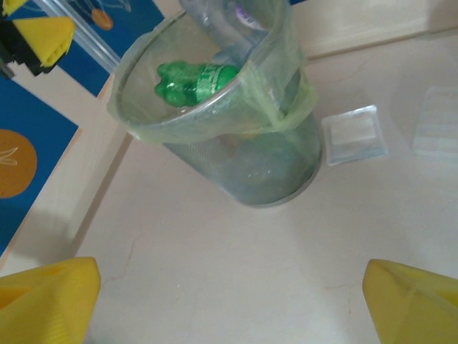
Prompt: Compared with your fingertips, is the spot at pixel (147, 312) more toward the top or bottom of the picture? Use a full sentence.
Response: The spot at pixel (147, 312) is nearer the bottom of the picture than the fingertips.

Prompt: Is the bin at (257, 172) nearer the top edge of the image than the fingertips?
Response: Yes.

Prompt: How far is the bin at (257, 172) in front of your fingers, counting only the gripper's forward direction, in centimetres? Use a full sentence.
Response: Along the tool axis, the bin at (257, 172) sits beyond the tool tip by 30.6 cm.

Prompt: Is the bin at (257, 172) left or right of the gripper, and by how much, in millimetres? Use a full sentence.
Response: Lining my fingers up with the bin at (257, 172) takes a sideways move of 41 mm to the right.

